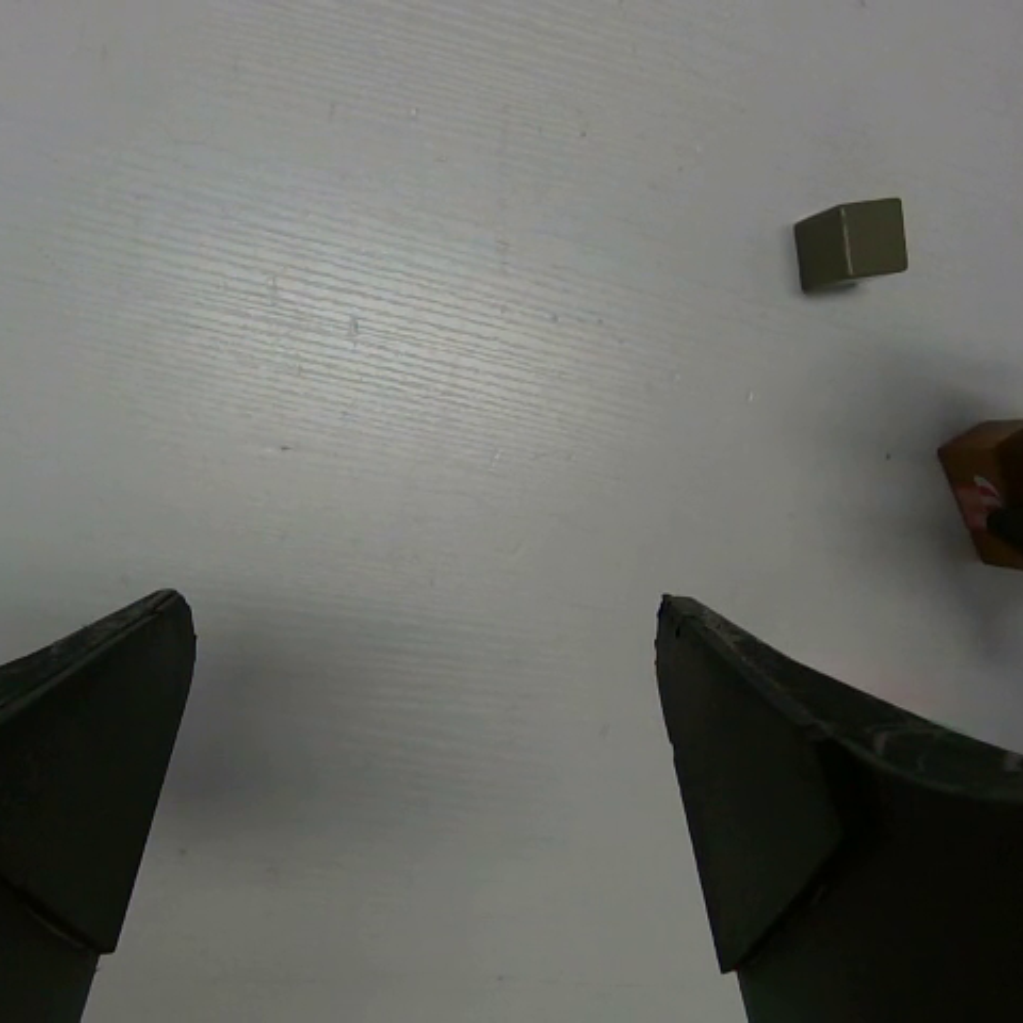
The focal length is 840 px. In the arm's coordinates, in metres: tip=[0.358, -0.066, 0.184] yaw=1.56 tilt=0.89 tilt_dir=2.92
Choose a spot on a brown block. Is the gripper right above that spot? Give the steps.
Brown block: pixel (1000, 463)
Spot straight below the gripper: (325, 554)
Gap right in the picture ~ 0.278 m
Gap up in the picture ~ 0.037 m
Picture right, in the arm's axes = (cos(yaw), sin(yaw)) = (cos(1.56), sin(1.56)) = (0.011, 1.000)
Picture up, in the arm's axes = (-sin(yaw), cos(yaw)) = (-1.000, 0.011)
Move = gap right * picture right + gap up * picture up = 0.278 * (0.011, 1.000) + 0.037 * (-1.000, 0.011) = (-0.034, 0.278) m
Goal = tip + move = (0.358, -0.066) + (-0.034, 0.278) = (0.324, 0.212) m
Length of the move = sqrt((-0.034)**2 + 0.278**2) = 0.280 m
Lined up (within 0.02 m)? 0.280 >= 0.02, so no
